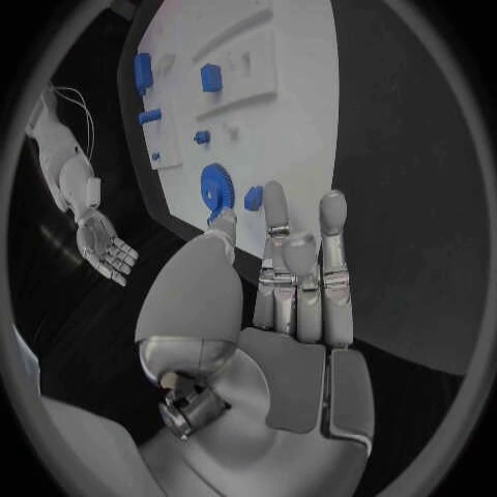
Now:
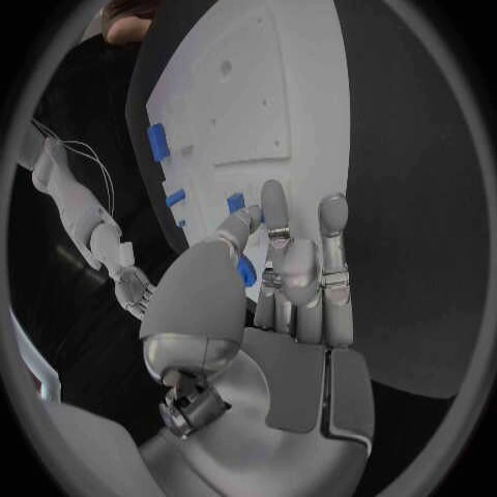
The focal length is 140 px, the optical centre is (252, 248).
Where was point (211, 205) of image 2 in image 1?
[187, 115]
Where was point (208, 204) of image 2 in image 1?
[184, 116]
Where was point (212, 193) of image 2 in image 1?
[189, 98]
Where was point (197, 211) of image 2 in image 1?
[171, 130]
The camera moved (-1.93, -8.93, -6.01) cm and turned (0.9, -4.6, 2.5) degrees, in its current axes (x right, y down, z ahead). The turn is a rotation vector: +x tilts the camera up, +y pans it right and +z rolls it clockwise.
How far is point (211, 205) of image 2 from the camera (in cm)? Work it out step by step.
Same point in image 1: (187, 115)
Lens distortion: too large to triangulate
Estimated depth ≈ 22.4 cm
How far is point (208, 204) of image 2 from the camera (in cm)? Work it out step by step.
Same point in image 1: (184, 116)
Lens distortion: too large to triangulate
Estimated depth ≈ 22.9 cm
